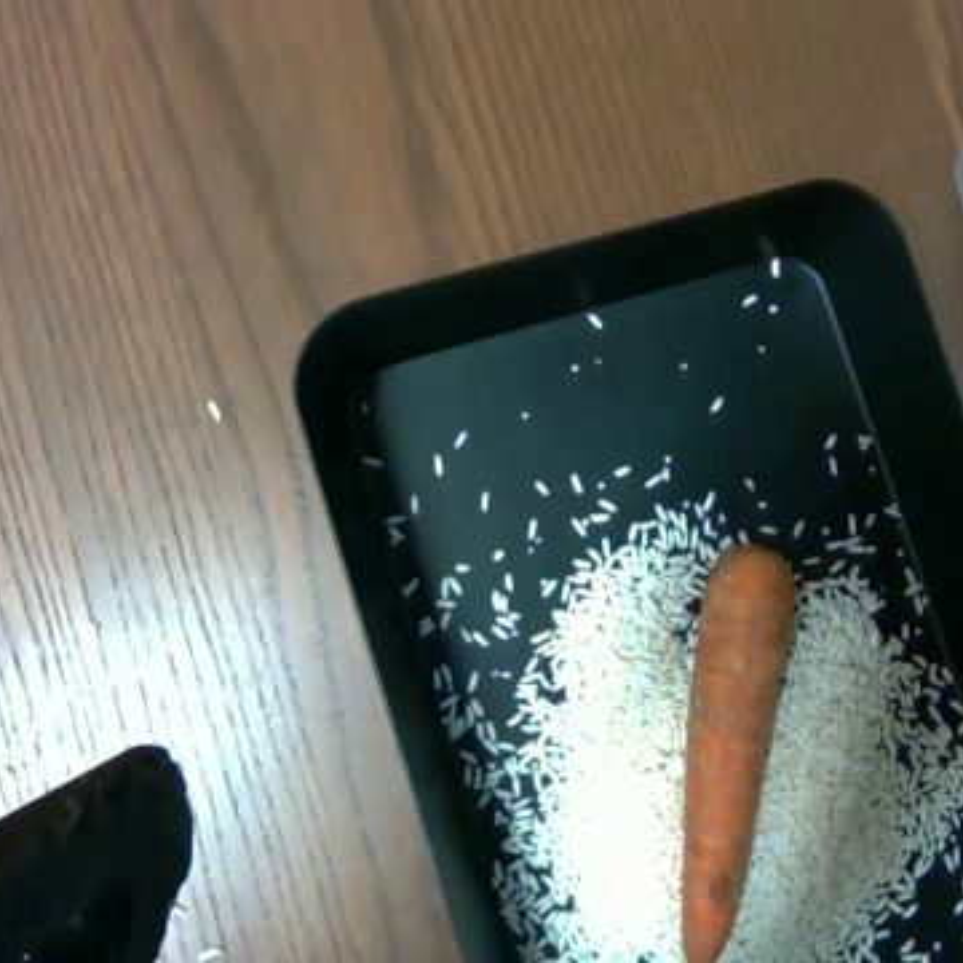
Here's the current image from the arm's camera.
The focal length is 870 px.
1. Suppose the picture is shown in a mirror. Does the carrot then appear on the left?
Yes.
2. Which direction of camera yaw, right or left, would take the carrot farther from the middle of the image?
Left.
